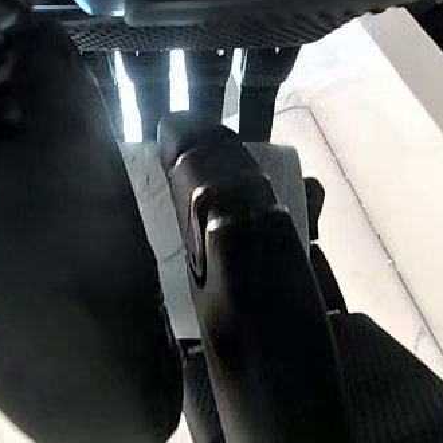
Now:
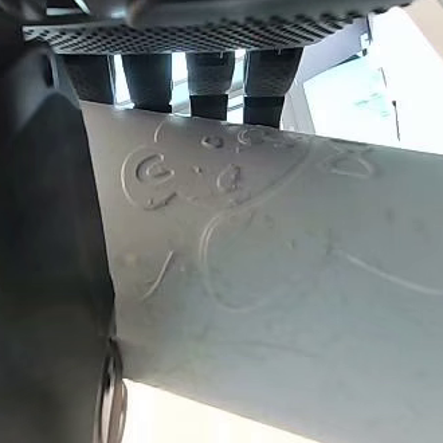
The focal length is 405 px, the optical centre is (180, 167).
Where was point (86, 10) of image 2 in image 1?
on the gripper
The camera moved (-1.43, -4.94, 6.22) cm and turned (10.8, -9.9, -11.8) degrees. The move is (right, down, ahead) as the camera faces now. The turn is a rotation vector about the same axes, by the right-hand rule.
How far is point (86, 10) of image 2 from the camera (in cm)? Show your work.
Match in image 1: it moves with the camera, so can't triangulate
Depth ≈ 6.3 cm
